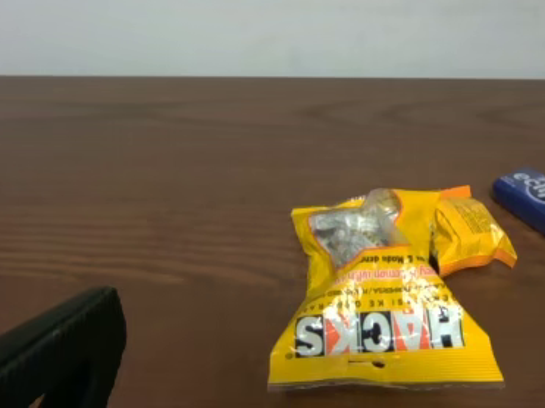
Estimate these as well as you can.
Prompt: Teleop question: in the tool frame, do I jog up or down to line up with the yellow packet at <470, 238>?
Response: down

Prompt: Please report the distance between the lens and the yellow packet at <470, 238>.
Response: 0.314 m

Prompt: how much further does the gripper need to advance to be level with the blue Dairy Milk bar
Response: 0.235 m

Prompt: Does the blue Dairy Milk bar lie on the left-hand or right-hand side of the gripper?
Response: right

